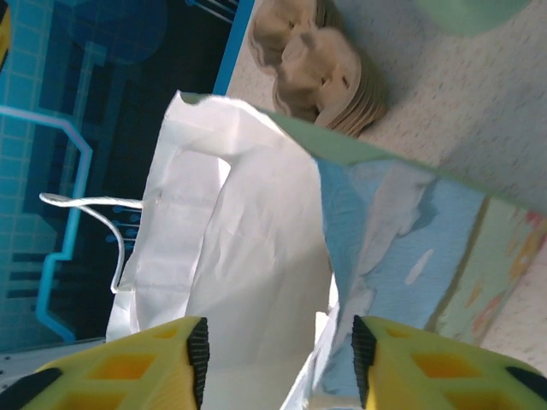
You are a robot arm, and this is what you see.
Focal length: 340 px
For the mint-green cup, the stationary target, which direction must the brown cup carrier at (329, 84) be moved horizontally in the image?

right

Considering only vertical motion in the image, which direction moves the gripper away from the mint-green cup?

down

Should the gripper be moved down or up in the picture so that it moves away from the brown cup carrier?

down

